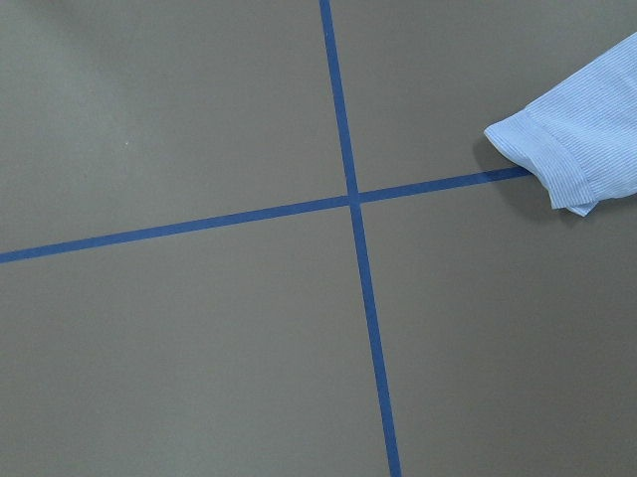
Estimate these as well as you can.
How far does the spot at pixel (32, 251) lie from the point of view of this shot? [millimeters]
Estimated at 469 millimeters.
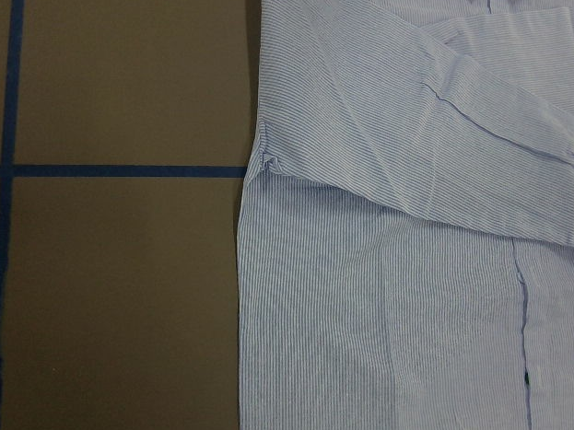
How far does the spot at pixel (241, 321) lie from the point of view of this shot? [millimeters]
Estimated at 350 millimeters.
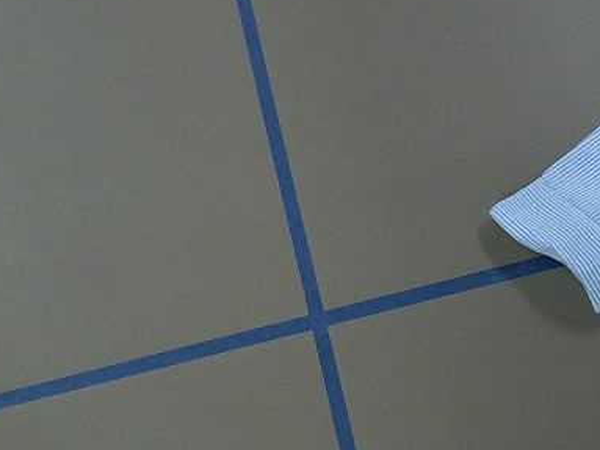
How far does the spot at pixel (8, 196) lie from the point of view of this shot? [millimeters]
Estimated at 522 millimeters.
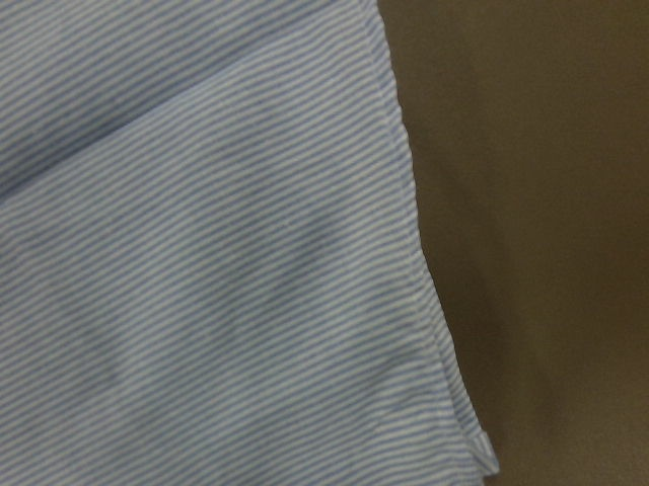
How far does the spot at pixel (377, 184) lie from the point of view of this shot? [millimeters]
Estimated at 144 millimeters.
